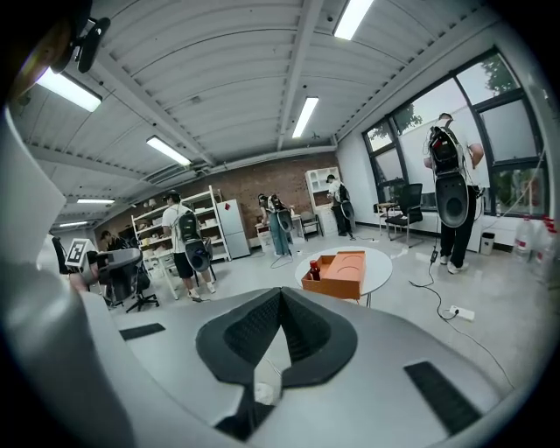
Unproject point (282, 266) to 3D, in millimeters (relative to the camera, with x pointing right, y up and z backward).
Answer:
(4, -825, -2431)

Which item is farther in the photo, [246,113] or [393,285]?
[246,113]

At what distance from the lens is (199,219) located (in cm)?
383.4

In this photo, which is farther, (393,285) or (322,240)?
(322,240)

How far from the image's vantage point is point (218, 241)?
3.372m

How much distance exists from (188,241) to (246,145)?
9.965 ft

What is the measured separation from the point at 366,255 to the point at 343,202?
108.04 inches

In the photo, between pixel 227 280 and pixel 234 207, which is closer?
pixel 227 280

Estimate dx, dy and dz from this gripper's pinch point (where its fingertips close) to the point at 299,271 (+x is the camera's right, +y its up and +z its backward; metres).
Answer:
(0.107, -0.223, -0.611)

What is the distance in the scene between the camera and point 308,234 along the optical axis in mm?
4211

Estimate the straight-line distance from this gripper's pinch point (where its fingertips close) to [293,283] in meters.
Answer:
1.854

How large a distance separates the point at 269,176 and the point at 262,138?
3.814 feet

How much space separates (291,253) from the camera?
9.847ft

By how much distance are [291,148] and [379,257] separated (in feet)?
14.105

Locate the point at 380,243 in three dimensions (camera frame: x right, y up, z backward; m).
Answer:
(1.900, -0.401, -2.200)

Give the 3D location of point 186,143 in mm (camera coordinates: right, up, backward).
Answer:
(-1962, 1633, -2135)

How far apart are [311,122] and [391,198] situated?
9.325 ft

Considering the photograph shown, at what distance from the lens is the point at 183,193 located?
3.802 meters

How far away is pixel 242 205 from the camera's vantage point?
13.161ft

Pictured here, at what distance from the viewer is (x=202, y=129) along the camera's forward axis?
6.990 feet

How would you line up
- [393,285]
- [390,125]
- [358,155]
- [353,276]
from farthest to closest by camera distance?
[358,155]
[390,125]
[393,285]
[353,276]

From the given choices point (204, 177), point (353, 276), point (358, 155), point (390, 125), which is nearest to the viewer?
point (353, 276)

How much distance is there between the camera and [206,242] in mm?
2430

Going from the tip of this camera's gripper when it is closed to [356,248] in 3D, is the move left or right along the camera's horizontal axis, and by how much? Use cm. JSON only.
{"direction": "right", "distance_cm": 51.6}

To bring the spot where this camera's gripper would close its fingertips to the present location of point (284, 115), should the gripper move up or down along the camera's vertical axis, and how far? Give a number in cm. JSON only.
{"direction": "up", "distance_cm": 214.4}

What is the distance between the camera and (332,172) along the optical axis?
387.6 centimetres

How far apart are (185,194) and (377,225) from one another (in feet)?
19.577
